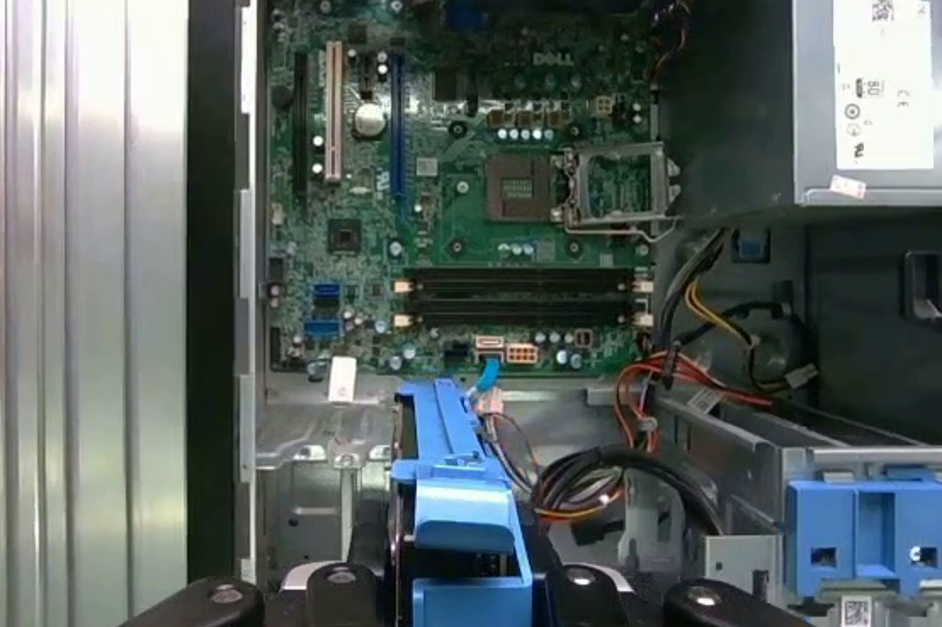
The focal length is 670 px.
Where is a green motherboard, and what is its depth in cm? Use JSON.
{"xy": [461, 179], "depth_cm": 43.0}
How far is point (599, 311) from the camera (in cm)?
42.6
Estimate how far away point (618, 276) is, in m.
0.425
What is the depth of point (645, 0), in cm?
37.5
